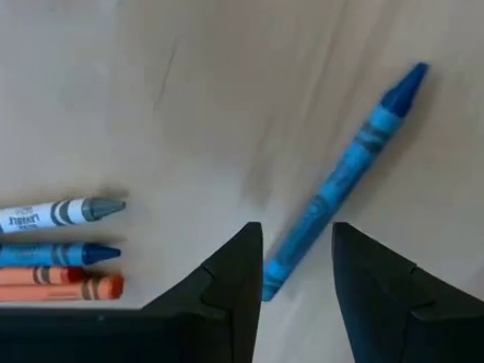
Input: Could you work out the full three-part move from my fingertips to the blue crayon (m)? Use a full sentence.
Output: To touch the blue crayon, the robot must shift its gripper 0.015 m to the right, 0.021 m up and 0.002 m forward.
